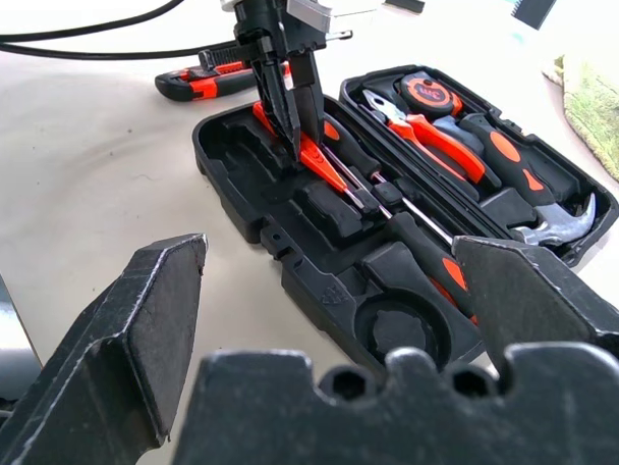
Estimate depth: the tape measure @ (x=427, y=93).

392 millimeters

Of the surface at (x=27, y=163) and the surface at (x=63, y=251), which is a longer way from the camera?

the surface at (x=27, y=163)

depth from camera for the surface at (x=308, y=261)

242 millimeters

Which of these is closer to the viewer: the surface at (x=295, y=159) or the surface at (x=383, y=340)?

the surface at (x=383, y=340)

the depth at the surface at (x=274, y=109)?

286 millimeters

